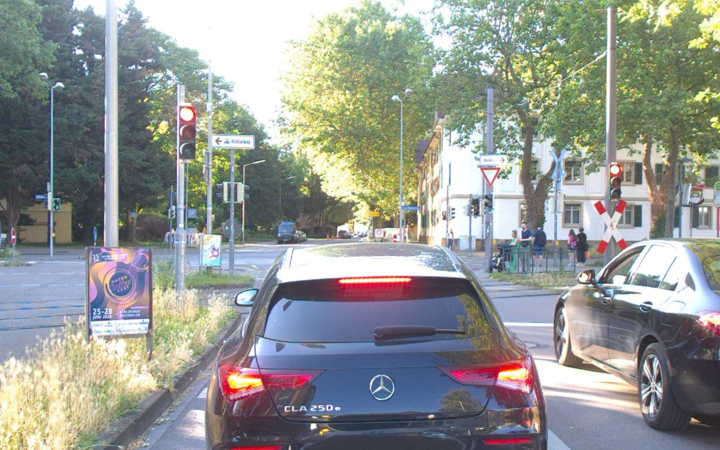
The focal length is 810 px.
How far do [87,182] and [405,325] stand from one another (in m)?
54.9

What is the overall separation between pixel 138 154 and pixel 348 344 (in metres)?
57.4

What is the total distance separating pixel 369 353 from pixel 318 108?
2321 inches

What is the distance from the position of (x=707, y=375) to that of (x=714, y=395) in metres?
0.27

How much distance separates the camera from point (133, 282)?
831 centimetres

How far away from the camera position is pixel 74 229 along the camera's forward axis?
76206 mm

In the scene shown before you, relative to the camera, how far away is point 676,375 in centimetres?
587

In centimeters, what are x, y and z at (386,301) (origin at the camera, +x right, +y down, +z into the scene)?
(13, 36, 395)

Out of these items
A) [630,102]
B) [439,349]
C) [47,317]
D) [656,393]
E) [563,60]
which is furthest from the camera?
[563,60]

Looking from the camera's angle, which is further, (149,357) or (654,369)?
(149,357)

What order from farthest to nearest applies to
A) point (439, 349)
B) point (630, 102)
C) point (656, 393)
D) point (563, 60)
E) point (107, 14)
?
1. point (563, 60)
2. point (630, 102)
3. point (107, 14)
4. point (656, 393)
5. point (439, 349)

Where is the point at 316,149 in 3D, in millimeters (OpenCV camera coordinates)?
(-4072, -6814, 75916)

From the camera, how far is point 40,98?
45.6 metres

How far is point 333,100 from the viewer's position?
62.7 metres

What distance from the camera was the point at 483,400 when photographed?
11.7ft

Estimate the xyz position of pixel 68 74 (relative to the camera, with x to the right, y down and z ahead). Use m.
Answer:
(-21.19, -10.40, 58.83)

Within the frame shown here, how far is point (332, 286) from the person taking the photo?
4.07 meters

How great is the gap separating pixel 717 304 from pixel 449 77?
3897 cm

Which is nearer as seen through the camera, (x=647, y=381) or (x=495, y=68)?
(x=647, y=381)

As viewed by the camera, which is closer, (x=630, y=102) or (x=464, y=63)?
(x=630, y=102)

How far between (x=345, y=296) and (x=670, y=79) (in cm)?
3285

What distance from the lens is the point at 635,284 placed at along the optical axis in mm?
7272

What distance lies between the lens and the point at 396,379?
11.9 ft
